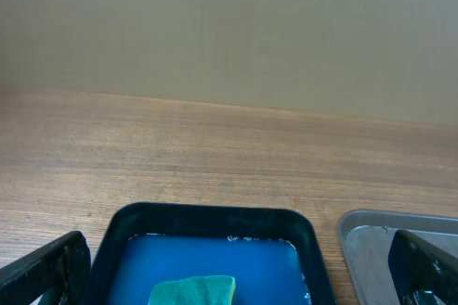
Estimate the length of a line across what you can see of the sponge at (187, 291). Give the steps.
Physical size ≈ 6.3 cm
Opposite edges: (151, 291), (234, 291)
Size in pixels = 234 - 151 = 83 px
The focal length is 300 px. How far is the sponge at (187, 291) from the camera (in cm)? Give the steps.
Depth = focal length × physical size / size in pixels = 300 × 6.3 / 83 = 22.8 cm
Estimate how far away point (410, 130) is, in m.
0.595
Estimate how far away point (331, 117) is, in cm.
60.9
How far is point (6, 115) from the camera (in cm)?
48.9
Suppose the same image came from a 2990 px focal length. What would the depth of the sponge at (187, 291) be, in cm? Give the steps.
Depth = focal length × physical size / size in pixels = 2990 × 6.3 / 83 = 227.0 cm
